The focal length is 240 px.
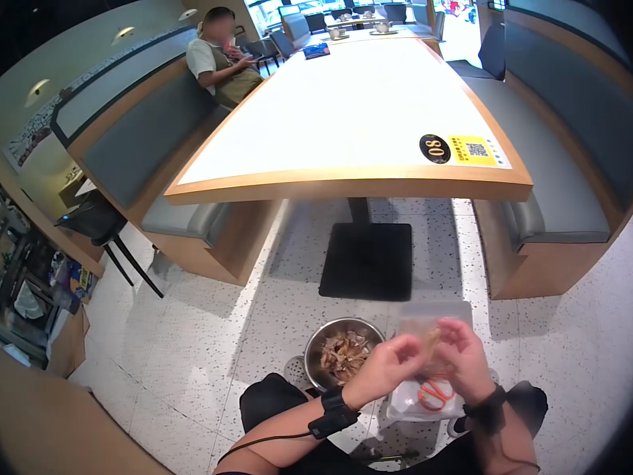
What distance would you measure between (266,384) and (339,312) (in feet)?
1.776

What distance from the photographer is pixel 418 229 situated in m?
1.053

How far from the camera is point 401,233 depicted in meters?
1.080

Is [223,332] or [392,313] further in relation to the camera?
[223,332]

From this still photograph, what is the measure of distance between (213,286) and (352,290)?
69.3 cm

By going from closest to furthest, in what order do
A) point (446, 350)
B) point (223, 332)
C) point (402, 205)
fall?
1. point (446, 350)
2. point (223, 332)
3. point (402, 205)

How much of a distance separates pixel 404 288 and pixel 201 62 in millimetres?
1399

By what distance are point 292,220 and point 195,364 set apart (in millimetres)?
887

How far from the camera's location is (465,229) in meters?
0.976

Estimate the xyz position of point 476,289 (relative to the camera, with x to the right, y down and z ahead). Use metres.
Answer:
(0.661, 0.212, 0.825)

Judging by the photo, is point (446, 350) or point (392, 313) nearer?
point (446, 350)

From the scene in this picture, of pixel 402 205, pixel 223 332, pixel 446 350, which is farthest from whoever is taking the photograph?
pixel 402 205

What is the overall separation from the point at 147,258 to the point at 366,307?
1.456m

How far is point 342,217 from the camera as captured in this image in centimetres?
124.4

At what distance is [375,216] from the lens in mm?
1162

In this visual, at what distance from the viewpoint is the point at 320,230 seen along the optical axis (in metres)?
1.209

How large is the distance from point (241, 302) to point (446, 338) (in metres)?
0.937

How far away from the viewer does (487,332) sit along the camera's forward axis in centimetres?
71.2

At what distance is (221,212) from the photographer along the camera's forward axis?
0.858 meters

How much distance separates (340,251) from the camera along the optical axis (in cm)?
111.5

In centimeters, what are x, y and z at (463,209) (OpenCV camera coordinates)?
(72.8, -13.4, 103.5)

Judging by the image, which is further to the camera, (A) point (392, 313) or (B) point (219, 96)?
(B) point (219, 96)

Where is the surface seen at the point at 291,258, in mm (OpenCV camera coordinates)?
(-120, 99, 1157)
